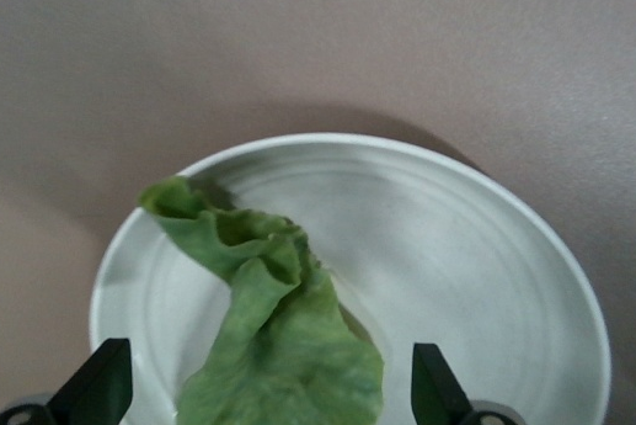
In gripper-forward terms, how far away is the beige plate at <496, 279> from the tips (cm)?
1.9cm

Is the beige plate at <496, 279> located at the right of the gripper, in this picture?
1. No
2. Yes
2

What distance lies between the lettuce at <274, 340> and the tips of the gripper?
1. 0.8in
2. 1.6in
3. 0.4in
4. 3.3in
3

